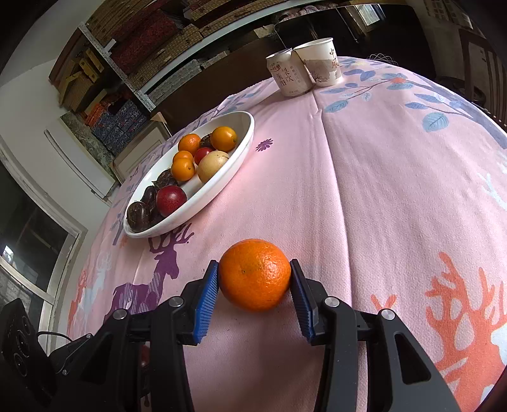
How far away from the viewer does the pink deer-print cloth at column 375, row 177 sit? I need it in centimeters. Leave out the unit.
12.8

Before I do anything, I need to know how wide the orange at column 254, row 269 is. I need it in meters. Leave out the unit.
0.040

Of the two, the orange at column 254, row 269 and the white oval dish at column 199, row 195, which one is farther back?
white oval dish

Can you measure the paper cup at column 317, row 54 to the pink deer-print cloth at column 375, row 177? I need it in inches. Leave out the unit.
9.7

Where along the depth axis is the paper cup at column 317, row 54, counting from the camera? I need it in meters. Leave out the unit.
0.221

